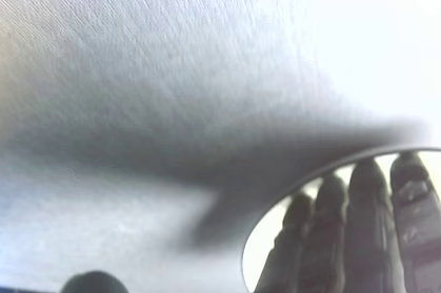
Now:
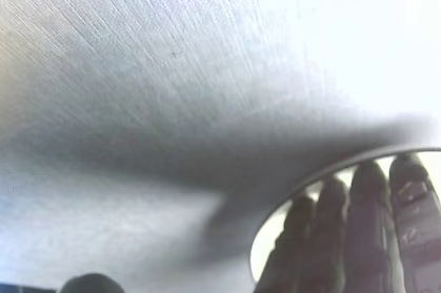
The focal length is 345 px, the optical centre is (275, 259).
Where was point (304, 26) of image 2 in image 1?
[297, 29]
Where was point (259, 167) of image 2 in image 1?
[254, 168]
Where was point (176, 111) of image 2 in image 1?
[172, 112]
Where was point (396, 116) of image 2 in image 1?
[388, 117]
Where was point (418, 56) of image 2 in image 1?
[408, 58]
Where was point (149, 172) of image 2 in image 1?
[146, 173]
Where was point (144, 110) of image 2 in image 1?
[141, 111]
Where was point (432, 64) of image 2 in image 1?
[421, 66]
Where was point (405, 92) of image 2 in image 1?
[396, 94]
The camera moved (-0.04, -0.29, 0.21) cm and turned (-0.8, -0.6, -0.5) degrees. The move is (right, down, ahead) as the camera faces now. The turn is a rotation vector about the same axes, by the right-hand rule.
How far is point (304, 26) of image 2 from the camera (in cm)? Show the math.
Match in image 1: (297, 29)
Lens distortion: small
Without the rotation = (297, 29) rotated by (0.8, 0.6, 0.5) degrees = (303, 22)
Disparity in y = 22 - 26 = -4 px, too small to triangulate
Depth by eye ~ 10.9 cm
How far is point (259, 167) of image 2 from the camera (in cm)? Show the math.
Match in image 1: (254, 168)
Lens distortion: small
Without the rotation = (254, 168) rotated by (0.8, 0.6, 0.5) degrees = (258, 163)
Disparity in y = 163 - 167 = -4 px, too small to triangulate
Depth by eye ~ 17.6 cm
